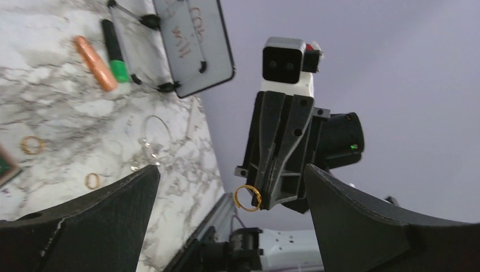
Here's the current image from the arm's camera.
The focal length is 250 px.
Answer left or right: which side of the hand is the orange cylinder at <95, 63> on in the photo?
Left

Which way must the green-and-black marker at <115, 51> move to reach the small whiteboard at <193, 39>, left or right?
Right

